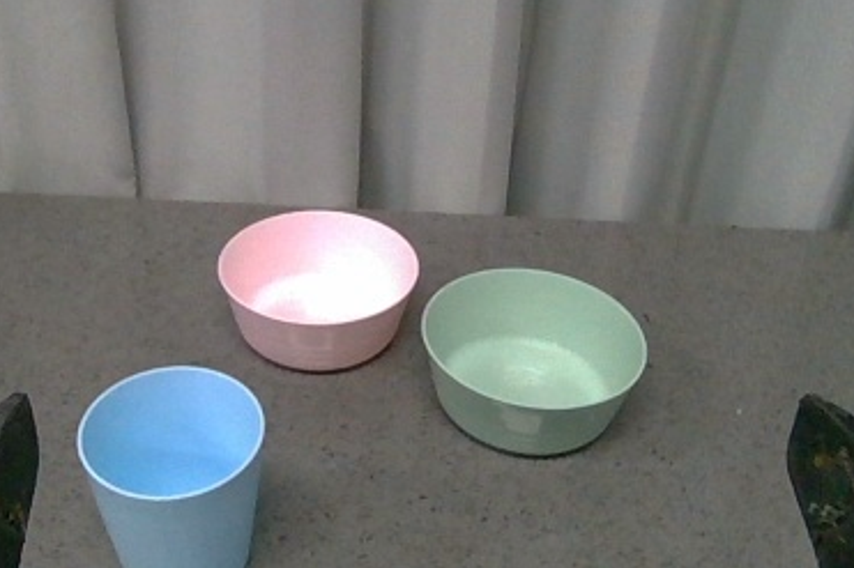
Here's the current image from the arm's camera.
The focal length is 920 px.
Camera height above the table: 13.8 inches
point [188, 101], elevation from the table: 3.2 inches
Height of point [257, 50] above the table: 5.0 inches
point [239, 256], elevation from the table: 1.5 inches
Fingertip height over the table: 11.1 inches
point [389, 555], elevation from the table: 0.0 inches
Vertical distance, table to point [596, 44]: 5.0 inches
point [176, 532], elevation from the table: 2.3 inches
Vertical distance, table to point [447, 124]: 2.8 inches
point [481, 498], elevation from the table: 0.0 inches
